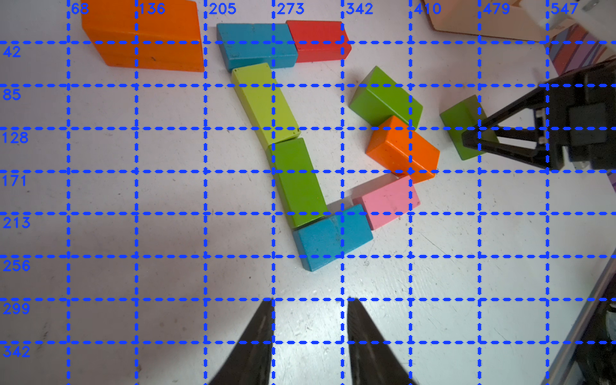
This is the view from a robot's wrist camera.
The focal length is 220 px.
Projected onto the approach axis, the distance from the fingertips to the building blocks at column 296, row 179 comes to 8.4 centimetres.
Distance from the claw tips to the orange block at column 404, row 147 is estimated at 15.1 centimetres.
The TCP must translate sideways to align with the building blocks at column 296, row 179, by 0.9 centimetres to the left.
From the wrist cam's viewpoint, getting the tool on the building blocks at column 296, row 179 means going up.
